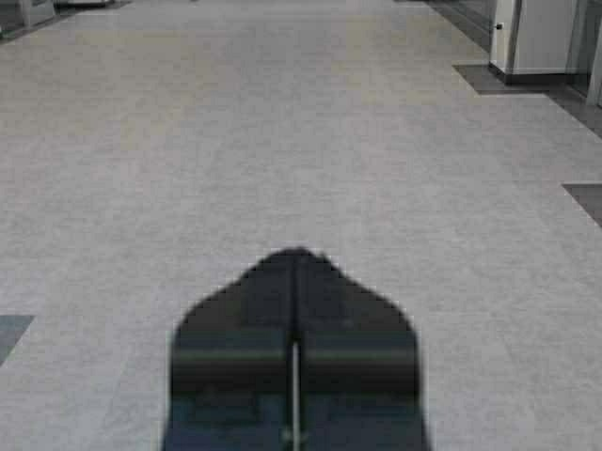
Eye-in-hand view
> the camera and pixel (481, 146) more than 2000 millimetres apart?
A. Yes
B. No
A.
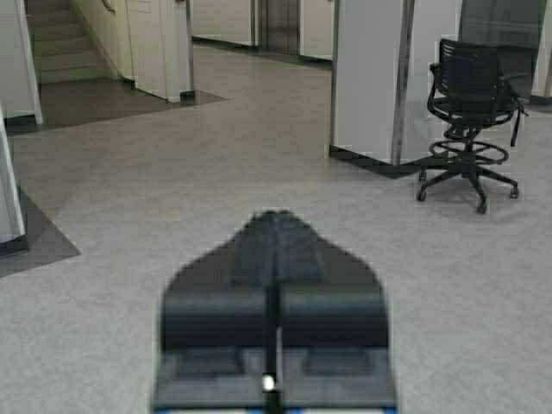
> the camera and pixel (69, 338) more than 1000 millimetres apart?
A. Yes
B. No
A.
